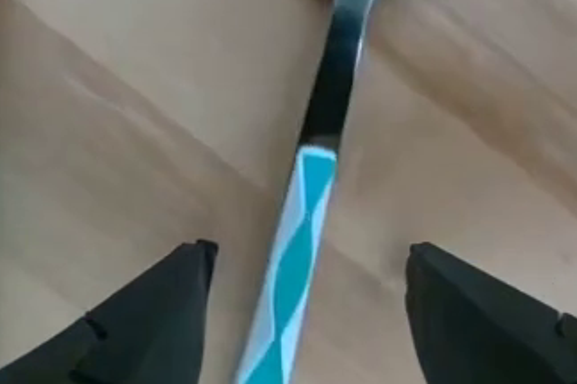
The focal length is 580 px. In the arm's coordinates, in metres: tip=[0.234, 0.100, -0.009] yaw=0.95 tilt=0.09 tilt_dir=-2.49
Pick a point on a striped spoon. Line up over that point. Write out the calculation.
Striped spoon: at (312, 196)
Where the gripper would land: (322, 273)
Error right in the picture ≈ -0.002 m
Error up in the picture ≈ 0.017 m
Picture right, in the arm's axes = (cos(yaw), sin(yaw)) = (cos(0.95), sin(0.95)) = (0.582, 0.813)
Picture up, in the arm's axes = (-sin(yaw), cos(yaw)) = (-0.813, 0.582)
Move = error right × picture right + error up × picture up = -0.002 × (0.582, 0.813) + 0.017 × (-0.813, 0.582) = (-0.015, 0.008) m
Goal = tip + move = (0.234, 0.100) + (-0.015, 0.008) = (0.219, 0.108) m
Distance to move = √((-0.015)² + 0.008²) = 0.017 m
Lined up to begin with (within 0.02 m)? 0.017 < 0.02, so yes
